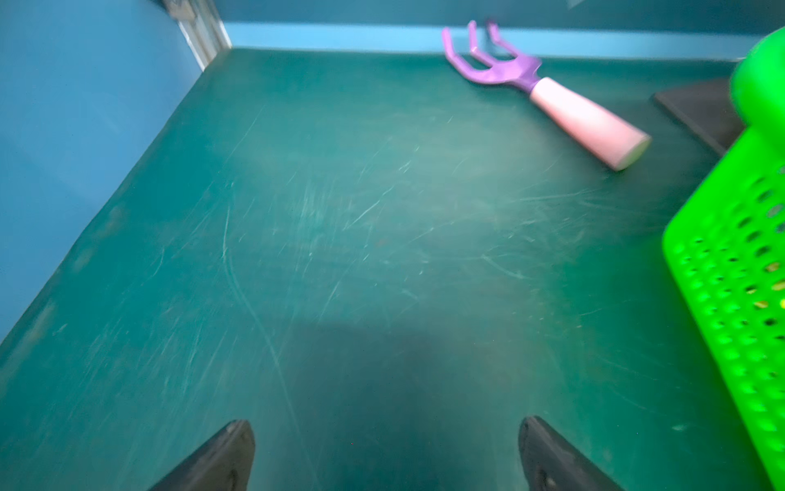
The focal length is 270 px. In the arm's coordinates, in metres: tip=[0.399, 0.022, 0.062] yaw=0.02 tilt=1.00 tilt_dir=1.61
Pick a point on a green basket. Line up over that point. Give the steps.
Green basket: pixel (707, 254)
Where the gripper would land: (393, 412)
Offset right in the image ~ 0.170 m
Offset up in the image ~ 0.068 m
Image right, in the arm's axes = (cos(yaw), sin(yaw)) = (cos(0.02), sin(0.02)) = (1.000, 0.020)
Image up, in the arm's axes = (-sin(yaw), cos(yaw)) = (-0.020, 1.000)
Move = offset right * image right + offset up * image up = 0.170 * (1.000, 0.020) + 0.068 * (-0.020, 1.000) = (0.169, 0.071) m
Goal = tip + move = (0.399, 0.022) + (0.169, 0.071) = (0.568, 0.093) m
Distance to move = sqrt(0.169**2 + 0.071**2) = 0.183 m
Lined up before moving (within 0.02 m)? 0.183 >= 0.02, so no
